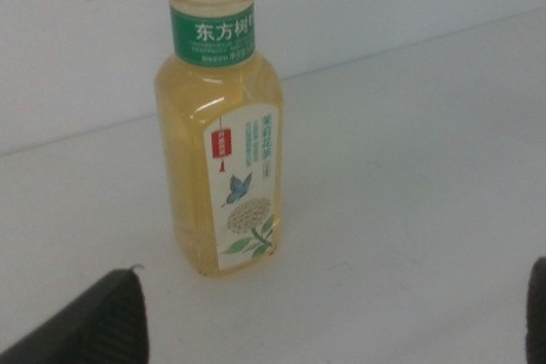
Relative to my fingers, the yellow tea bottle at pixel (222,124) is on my left.
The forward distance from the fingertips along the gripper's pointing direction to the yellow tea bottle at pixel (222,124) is 0.203 m.
